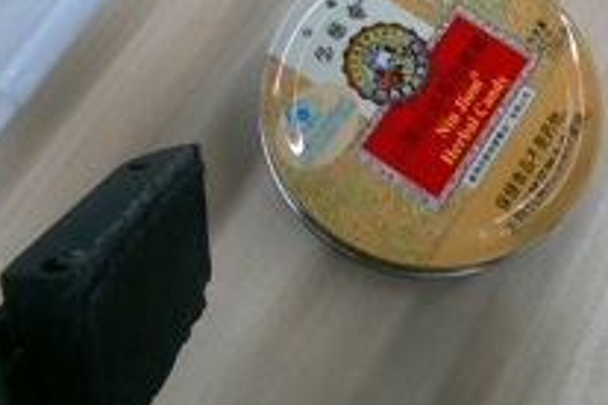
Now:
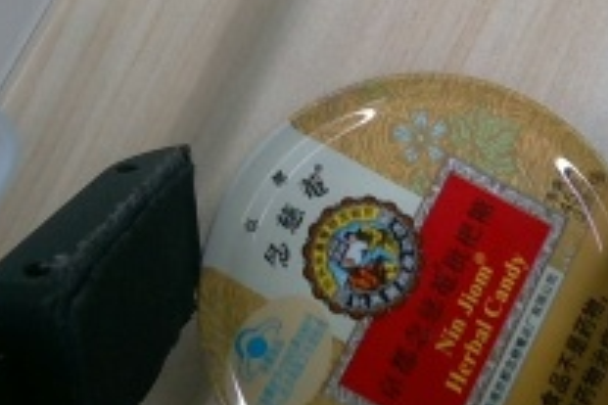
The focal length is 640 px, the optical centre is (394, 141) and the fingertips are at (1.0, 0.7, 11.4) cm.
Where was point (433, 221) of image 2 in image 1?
[442, 46]
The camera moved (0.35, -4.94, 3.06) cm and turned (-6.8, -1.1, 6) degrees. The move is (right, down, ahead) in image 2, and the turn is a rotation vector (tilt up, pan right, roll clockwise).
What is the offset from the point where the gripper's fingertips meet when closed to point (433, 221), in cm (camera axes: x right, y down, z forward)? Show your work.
In image 1: (442, 46)
Lens distortion: small
Without the rotation = (442, 46) rotated by (6.8, 1.1, -6) degrees = (441, -39)
Parallax in y = -39 - 221 = -260 px
Pixels from centre = -39 - 141 = -180 px
Depth = (focal length × move down - pixels from centre × move ahead) / parallax = (640 × (-4.94) - (-180) × 3.06) / (-260) = (-3161.6 - (-550.8)) / (-260) = -2610.8 / (-260) = 10.0 cm
Right of the camera = (x - centre x) × depth / focal length = (433 - 394) × 10.0 / 640 = 0.6 cm
Down from the camera = (y - centre y) × depth / focal length = (221 - 141) × 10.0 / 640 = 1.2 cm
From the fingertips = (right, down, depth) - fingertips = (0.6, 1.2, 10.0) - (1.0, 0.7, 11.4) = (-0.4, 0.5, -1.4) cm
Between the fingers? yes
